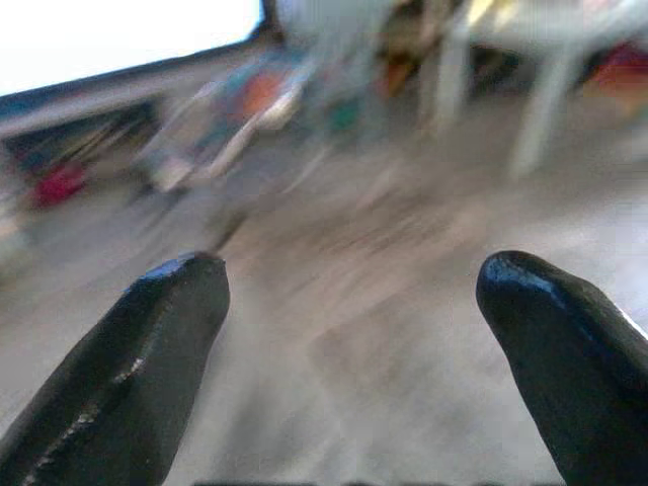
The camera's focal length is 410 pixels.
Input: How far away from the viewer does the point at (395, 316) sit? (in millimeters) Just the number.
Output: 983
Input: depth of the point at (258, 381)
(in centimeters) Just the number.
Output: 91.2
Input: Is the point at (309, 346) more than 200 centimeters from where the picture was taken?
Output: No
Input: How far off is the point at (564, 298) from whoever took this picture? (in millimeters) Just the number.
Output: 73
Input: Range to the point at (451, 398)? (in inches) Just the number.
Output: 33.1
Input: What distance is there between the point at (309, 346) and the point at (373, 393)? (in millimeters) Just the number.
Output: 181
